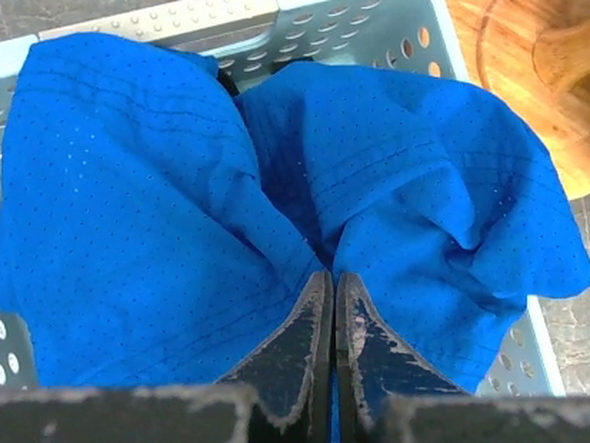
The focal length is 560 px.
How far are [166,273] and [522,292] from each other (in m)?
0.102

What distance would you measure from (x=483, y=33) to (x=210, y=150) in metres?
0.184

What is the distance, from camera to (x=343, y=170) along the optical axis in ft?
0.514

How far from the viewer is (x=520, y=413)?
0.032m

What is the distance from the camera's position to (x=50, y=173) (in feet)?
0.525

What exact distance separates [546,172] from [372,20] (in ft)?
0.391

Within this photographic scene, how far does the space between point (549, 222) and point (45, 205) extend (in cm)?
14.2

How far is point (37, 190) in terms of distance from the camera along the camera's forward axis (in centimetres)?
16.1

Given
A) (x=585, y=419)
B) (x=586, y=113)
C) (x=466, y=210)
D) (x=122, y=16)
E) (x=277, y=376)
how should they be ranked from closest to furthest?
(x=585, y=419)
(x=277, y=376)
(x=466, y=210)
(x=122, y=16)
(x=586, y=113)

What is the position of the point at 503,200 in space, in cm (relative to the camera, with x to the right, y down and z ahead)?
(6.1, -0.6, 15.8)

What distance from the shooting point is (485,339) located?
0.569ft

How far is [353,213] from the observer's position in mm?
153

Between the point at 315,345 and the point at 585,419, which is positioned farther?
the point at 315,345

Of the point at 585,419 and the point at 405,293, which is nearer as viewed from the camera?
the point at 585,419

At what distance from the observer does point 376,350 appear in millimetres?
91

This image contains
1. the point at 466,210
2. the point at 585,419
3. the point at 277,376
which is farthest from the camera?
the point at 466,210

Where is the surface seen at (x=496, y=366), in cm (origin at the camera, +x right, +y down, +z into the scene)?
(9.5, 6.8, 25.6)

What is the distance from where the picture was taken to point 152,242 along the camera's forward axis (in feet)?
0.518

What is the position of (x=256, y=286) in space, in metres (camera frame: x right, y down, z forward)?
(-0.010, 0.018, 0.157)

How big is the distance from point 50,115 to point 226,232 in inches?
2.31

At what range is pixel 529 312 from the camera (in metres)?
0.217

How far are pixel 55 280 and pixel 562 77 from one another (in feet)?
0.835

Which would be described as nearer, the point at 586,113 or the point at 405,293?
the point at 405,293
